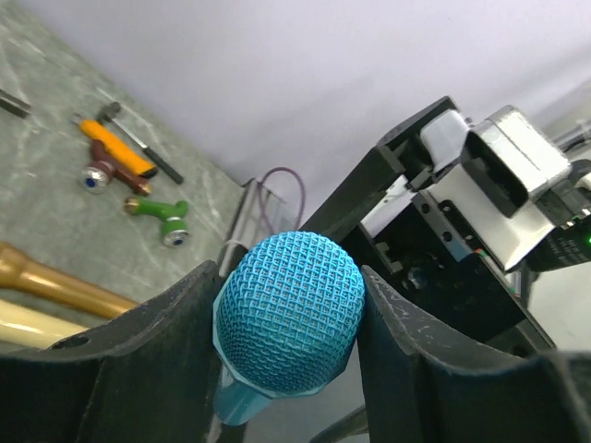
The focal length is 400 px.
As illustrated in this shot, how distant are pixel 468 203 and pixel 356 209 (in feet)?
0.20

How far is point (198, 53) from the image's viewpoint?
2.242 feet

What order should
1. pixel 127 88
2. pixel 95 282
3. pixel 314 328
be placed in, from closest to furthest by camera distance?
pixel 314 328 → pixel 95 282 → pixel 127 88

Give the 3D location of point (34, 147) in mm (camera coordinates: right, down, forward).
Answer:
(-346, -99, 534)

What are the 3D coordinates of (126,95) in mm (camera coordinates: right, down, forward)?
(-297, -221, 705)

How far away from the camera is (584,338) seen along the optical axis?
1304 millimetres

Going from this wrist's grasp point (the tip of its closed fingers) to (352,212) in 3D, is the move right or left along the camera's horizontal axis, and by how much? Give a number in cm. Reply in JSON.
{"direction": "right", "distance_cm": 3.3}

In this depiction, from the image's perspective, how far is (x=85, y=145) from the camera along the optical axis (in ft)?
1.94

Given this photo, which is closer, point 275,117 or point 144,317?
point 144,317

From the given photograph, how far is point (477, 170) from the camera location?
7.96 inches

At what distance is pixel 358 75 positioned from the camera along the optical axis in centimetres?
66.8

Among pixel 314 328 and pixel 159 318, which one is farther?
pixel 314 328

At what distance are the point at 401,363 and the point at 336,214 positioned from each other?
147mm

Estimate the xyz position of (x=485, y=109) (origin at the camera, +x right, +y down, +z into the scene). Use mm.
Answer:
(330, -195, 682)

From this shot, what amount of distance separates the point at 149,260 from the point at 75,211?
0.377ft

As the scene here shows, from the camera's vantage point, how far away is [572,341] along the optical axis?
1322 mm

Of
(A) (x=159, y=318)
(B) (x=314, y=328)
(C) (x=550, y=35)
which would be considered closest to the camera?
(A) (x=159, y=318)

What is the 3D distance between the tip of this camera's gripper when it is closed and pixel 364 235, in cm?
10.3

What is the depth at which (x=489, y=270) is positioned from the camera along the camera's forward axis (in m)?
0.20

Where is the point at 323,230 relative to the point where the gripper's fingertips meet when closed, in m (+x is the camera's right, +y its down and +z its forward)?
(0.018, -0.013, 0.075)

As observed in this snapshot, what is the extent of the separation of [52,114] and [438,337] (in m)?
0.65

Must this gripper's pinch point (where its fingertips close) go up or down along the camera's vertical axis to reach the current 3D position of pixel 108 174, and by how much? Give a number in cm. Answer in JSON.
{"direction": "up", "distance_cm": 8.3}

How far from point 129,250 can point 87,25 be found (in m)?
0.41

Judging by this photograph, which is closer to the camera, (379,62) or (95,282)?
(95,282)

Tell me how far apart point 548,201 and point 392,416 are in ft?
0.56

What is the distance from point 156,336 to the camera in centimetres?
8.3

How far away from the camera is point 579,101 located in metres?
0.66
